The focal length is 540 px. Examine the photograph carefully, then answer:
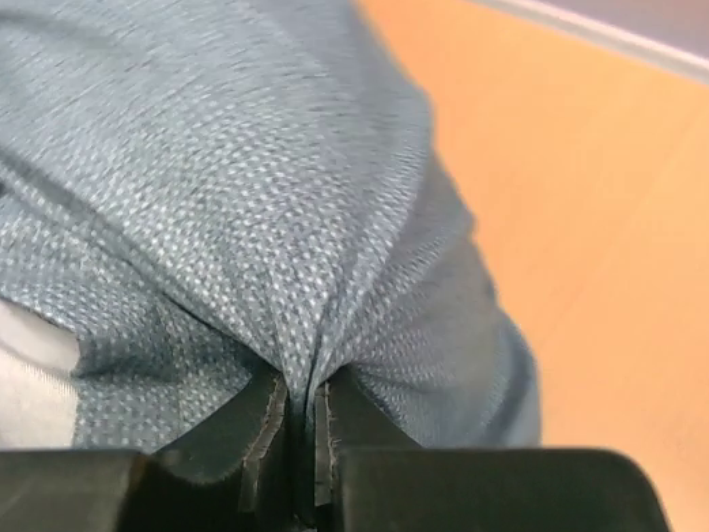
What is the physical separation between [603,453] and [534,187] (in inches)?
23.05

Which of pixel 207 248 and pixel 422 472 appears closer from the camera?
pixel 422 472

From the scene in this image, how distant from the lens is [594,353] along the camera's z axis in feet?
1.669

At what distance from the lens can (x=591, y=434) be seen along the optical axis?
481mm

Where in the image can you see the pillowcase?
(203,158)

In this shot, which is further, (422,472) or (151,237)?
(151,237)

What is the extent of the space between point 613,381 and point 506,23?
1.452ft

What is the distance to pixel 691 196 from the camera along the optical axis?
555 millimetres

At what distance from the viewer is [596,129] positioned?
1.966 feet

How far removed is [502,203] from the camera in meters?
0.584

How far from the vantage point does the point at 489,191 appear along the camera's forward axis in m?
0.592

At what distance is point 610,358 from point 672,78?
33.4cm

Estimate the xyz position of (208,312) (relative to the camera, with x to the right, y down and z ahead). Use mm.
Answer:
(-32, 10, 118)

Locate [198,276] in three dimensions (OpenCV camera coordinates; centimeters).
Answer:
(-3.5, 0.2, 11.9)

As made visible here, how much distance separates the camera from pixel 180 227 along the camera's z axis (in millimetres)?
123

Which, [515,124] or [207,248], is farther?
[515,124]

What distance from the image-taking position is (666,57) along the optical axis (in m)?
0.627

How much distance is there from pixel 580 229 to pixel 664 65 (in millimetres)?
230
